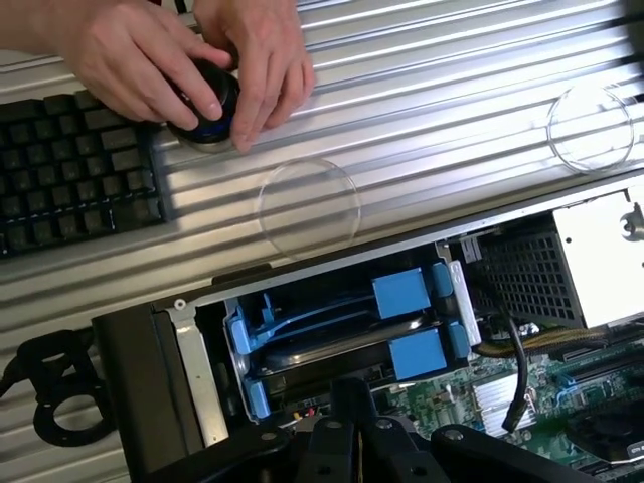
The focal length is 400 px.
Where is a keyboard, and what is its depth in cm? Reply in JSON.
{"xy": [78, 178], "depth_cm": 31.6}
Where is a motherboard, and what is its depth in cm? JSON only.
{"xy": [569, 384], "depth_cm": 32.9}
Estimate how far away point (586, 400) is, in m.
0.347
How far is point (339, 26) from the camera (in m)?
0.380
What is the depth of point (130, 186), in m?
0.317
